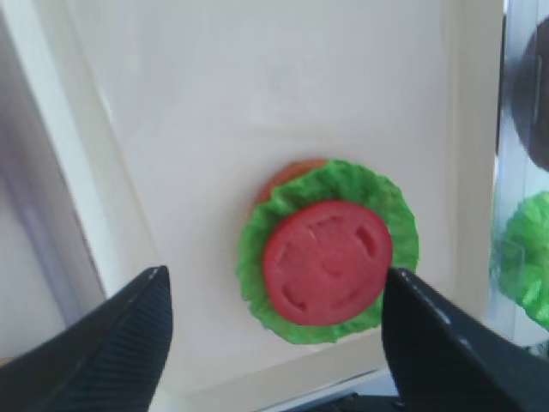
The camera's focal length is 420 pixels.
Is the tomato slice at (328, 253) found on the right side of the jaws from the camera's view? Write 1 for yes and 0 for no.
1
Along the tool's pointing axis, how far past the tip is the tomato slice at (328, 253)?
11.2 centimetres
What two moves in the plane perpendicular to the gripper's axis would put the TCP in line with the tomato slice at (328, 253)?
right 3.1 centimetres; down 5.6 centimetres
